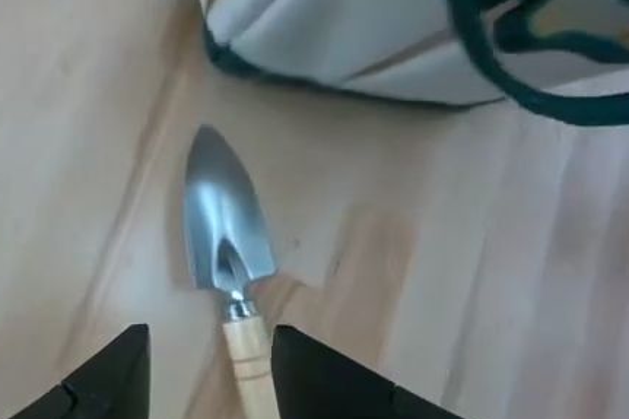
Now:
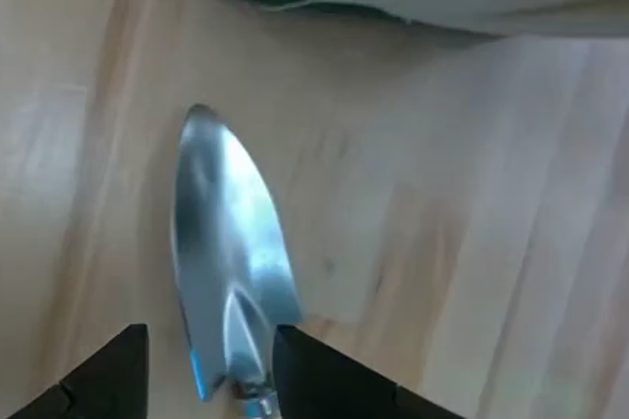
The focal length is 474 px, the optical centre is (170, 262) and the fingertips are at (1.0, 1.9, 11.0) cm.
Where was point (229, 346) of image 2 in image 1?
[218, 270]
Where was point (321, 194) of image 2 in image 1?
[294, 198]
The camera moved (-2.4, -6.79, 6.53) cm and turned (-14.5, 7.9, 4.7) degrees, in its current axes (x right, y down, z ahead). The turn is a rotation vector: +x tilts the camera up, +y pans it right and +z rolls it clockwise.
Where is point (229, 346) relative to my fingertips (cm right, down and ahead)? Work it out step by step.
Match in image 1: (218, 270)
Lens distortion: small
With the camera's turn undone = (218, 270) rotated by (14.5, -7.9, -4.7) degrees = (148, 147)
Shift in y = 147 - 346 = -199 px
Pixels from centre = 147 - 262 = -115 px
Depth = (focal length * move down - pixels from centre * move ahead) / shift = (474 * (-6.79) - (-115) * 6.53) / (-199) = (-3218.46 - (-750.95)) / (-199) = -2467.51 / (-199) = 12.4 cm
Right of the camera = (x - centre x) * depth / focal length = (229 - 170) * 12.4 / 474 = 1.5 cm
Down from the camera = (y - centre y) * depth / focal length = (346 - 262) * 12.4 / 474 = 2.2 cm
From the fingertips = (right, down, depth) - fingertips = (1.5, 2.2, 12.4) - (1.0, 1.9, 11.0) = (0.5, 0.3, 1.4) cm
Is that point where the fingertips would close? maybe
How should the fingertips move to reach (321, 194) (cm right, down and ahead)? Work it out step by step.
Match in image 1: (294, 198)
Lens distortion: small
With the camera's turn undone = (294, 198) rotated by (14.5, -7.9, -4.7) degrees = (221, 64)
Shift in y = 64 - 194 = -130 px
Pixels from centre = 64 - 262 = -198 px
Depth = (focal length * move down - pixels from centre * move ahead) / shift = (474 * (-6.79) - (-198) * 6.53) / (-130) = (-3218.46 - (-1292.94)) / (-130) = -1925.52 / (-130) = 14.8 cm
Right of the camera = (x - centre x) * depth / focal length = (321 - 170) * 14.8 / 474 = 4.7 cm
Down from the camera = (y - centre y) * depth / focal length = (194 - 262) * 14.8 / 474 = -2.1 cm
From the fingertips = (right, down, depth) - fingertips = (4.7, -2.1, 14.8) - (1.0, 1.9, 11.0) = (3.7, -4.0, 3.8) cm
Is that point where the fingertips would close? no
